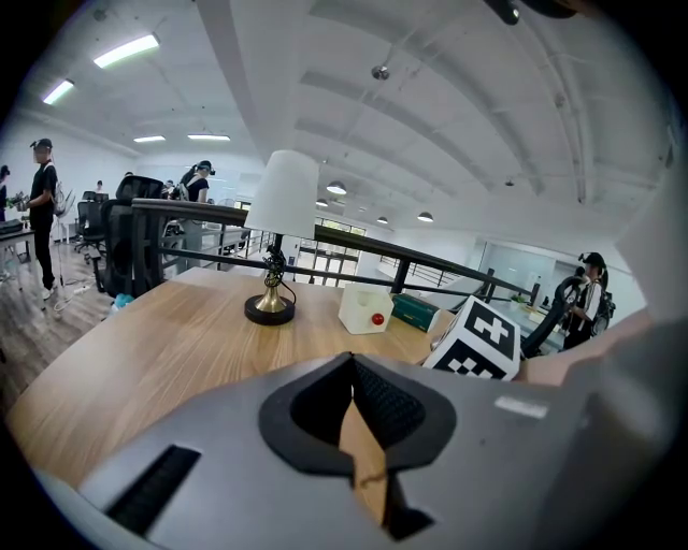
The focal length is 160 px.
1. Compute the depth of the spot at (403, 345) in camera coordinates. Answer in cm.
Approx. 40 centimeters
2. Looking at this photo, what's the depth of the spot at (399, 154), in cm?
Approx. 342 centimeters
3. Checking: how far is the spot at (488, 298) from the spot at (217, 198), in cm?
Approx. 659 centimeters
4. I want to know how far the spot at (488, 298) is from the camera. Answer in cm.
Approx. 155 centimeters
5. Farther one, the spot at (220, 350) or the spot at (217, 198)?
The spot at (217, 198)
